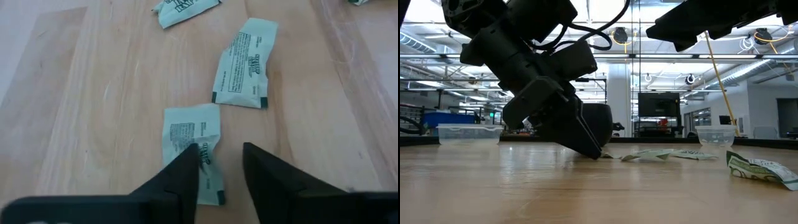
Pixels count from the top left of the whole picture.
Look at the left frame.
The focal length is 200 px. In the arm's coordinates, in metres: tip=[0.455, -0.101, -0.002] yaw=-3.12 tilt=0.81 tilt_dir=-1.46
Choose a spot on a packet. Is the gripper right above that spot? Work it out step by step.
Packet: pixel (205, 163)
Where the gripper would land: (219, 150)
Error right in the image ~ -0.008 m
Error up in the image ~ -0.007 m
Image right, in the arm's axes = (cos(yaw), sin(yaw)) = (cos(-3.12), sin(-3.12)) = (-1.000, -0.022)
Image up, in the arm's axes = (-sin(yaw), cos(yaw)) = (0.022, -1.000)
Move = error right * image right + error up * image up = -0.008 * (-1.000, -0.022) + (-0.007) * (0.022, -1.000) = (0.008, 0.007) m
New position = tip + move = (0.455, -0.101) + (0.008, 0.007) = (0.463, -0.094) m
Distance to move = sqrt(0.008**2 + 0.007**2) = 0.011 m
Lined up (within 0.02 m)? 0.011 < 0.02, so yes
